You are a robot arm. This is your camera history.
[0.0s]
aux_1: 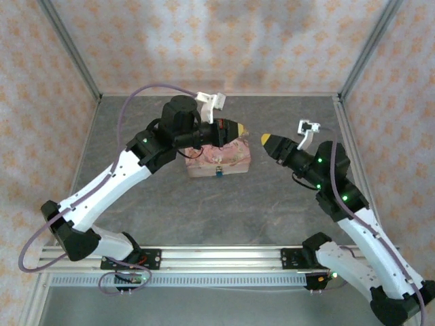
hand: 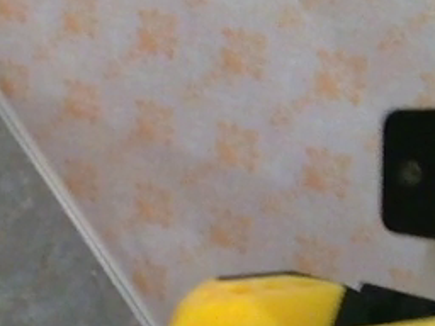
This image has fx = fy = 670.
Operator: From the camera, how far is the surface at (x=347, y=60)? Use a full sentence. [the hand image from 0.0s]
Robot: In camera coordinates, the surface at (x=347, y=60) has a depth of 63.5 cm.
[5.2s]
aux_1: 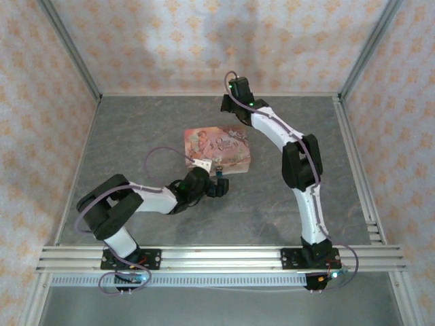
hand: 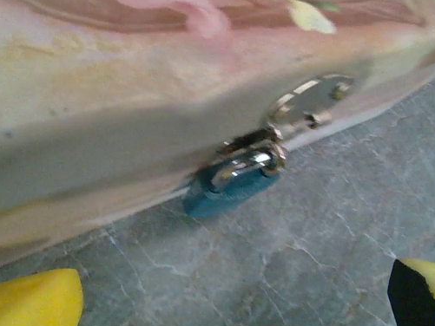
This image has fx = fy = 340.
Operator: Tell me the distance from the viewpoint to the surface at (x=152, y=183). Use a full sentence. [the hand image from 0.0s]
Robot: The camera's distance to the surface at (x=152, y=183) comes out to 74.4 cm.
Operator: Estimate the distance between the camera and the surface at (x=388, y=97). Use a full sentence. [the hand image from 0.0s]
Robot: The distance from the camera to the surface at (x=388, y=97) is 63.1 cm.
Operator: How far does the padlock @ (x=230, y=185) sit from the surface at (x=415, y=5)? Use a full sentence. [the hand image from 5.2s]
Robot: The estimated distance from the padlock @ (x=230, y=185) to the surface at (x=415, y=5) is 6.2 cm.
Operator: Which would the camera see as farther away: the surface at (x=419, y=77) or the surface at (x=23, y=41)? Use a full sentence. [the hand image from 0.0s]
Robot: Between the surface at (x=23, y=41) and the surface at (x=419, y=77), the one that lies farther from the camera is the surface at (x=23, y=41).
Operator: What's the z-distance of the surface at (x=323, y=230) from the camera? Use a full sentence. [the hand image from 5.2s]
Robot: The depth of the surface at (x=323, y=230) is 14.4 cm.
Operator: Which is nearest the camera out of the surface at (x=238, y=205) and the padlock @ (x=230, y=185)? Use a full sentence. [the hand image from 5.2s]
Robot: Comparing the surface at (x=238, y=205) and the padlock @ (x=230, y=185), the smaller distance from the camera belongs to the padlock @ (x=230, y=185).
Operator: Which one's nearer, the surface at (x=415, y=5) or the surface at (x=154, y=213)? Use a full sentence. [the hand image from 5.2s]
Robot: Measured from the camera, the closer of the surface at (x=415, y=5) and the surface at (x=154, y=213) is the surface at (x=415, y=5).
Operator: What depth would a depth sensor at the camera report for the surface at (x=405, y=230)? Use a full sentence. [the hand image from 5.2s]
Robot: The camera sees the surface at (x=405, y=230) at a depth of 15.9 cm.
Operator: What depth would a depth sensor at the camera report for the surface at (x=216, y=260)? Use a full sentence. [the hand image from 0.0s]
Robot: Looking through the camera, the surface at (x=216, y=260) is about 73.7 cm away.
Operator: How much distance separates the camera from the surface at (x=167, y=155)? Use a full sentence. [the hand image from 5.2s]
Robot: Seen from the camera, the surface at (x=167, y=155) lies at a depth of 6.2 cm.
